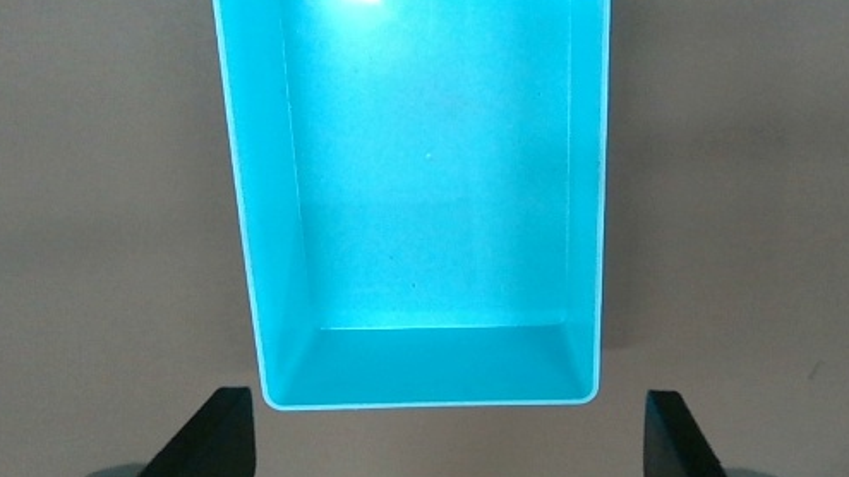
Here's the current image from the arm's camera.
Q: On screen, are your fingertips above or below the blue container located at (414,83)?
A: Below
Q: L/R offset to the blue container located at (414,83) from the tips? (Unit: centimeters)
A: Left by 5.0 centimeters
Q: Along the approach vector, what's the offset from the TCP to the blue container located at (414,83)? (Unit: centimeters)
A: 36.4 centimeters
